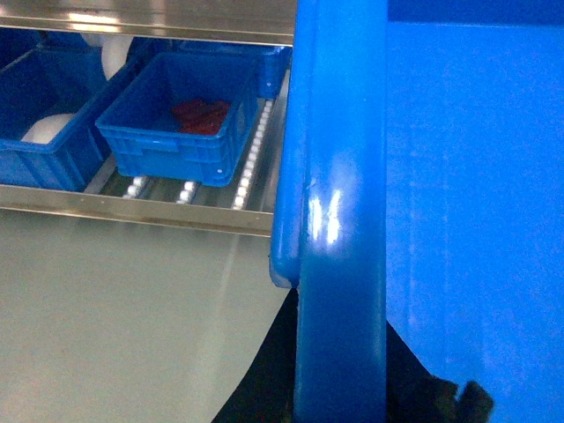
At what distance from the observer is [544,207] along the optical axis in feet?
0.739

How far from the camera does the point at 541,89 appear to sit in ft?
0.809

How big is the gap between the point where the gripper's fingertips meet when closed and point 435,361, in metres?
0.133

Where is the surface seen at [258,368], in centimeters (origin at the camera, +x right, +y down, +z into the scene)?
(-0.6, 2.6, 6.3)

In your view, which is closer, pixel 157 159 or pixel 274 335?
pixel 274 335

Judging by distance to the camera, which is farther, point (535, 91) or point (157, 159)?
point (157, 159)

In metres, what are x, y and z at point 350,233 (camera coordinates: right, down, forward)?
(0.011, 0.003, 0.066)

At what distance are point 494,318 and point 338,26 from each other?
0.199 meters

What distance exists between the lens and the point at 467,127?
23.9 cm

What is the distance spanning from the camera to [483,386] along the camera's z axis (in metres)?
0.194

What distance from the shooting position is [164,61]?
107.4 centimetres

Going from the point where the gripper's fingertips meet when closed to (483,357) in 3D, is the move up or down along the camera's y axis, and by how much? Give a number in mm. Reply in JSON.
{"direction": "down", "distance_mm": 55}

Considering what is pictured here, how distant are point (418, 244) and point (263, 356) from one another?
17.4 cm

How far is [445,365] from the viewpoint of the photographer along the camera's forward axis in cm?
19.6

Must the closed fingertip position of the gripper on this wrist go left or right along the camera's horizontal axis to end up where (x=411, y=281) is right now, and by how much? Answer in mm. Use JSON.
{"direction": "right", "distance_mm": 64}

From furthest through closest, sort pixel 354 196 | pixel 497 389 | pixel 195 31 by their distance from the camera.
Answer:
pixel 195 31, pixel 497 389, pixel 354 196

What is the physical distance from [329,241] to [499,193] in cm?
20.5

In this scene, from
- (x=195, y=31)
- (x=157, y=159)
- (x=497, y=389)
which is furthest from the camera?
(x=157, y=159)

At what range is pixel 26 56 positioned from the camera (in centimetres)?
105.4

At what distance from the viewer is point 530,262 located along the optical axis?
0.216 m

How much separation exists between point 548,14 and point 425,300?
0.225 meters

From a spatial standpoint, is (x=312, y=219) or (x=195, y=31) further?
(x=195, y=31)

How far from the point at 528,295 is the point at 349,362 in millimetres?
199

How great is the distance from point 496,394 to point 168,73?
1167 mm

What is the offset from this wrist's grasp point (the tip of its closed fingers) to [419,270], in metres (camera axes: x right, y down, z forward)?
(0.069, 0.008, 0.114)

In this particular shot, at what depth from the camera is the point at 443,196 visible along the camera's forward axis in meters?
0.226

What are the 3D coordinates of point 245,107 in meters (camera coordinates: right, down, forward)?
(-0.124, -0.311, 0.985)
